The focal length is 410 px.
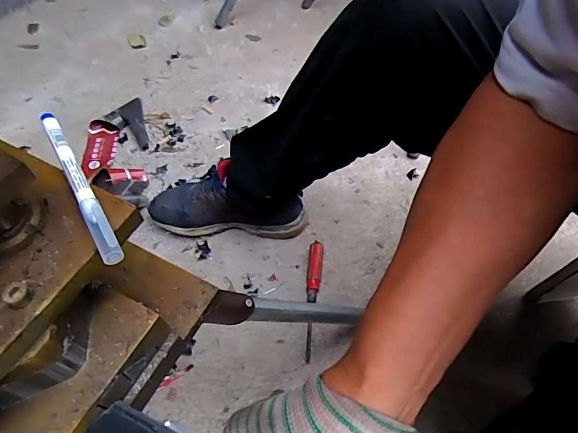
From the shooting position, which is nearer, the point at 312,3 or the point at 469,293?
the point at 469,293

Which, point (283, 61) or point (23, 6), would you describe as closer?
point (283, 61)

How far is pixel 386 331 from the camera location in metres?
0.229

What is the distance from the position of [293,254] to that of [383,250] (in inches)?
6.41

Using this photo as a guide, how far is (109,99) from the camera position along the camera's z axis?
100.1 cm

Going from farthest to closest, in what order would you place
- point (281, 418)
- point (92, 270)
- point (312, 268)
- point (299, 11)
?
1. point (299, 11)
2. point (312, 268)
3. point (92, 270)
4. point (281, 418)

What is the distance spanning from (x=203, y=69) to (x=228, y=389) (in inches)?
30.00

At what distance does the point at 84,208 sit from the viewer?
0.835 ft

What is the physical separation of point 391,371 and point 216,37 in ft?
3.574

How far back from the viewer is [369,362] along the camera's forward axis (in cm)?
22.4

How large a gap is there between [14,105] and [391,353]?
1080 millimetres

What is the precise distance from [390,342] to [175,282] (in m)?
0.214

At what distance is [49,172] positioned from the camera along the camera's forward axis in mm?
285

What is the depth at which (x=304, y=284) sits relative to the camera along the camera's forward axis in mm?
711

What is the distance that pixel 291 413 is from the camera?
0.741 feet

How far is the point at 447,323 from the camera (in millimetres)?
236

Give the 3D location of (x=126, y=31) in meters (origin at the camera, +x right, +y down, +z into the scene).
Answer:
(-0.449, -0.512, 1.167)

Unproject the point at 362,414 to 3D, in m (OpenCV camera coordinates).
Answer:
(0.038, 0.103, 0.210)

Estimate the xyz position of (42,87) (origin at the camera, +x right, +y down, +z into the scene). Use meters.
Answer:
(-0.589, -0.308, 1.014)

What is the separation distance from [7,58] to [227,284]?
876 mm

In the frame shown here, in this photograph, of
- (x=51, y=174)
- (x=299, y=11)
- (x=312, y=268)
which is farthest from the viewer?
(x=299, y=11)

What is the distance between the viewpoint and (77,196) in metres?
0.260

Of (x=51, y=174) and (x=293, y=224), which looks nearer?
(x=51, y=174)
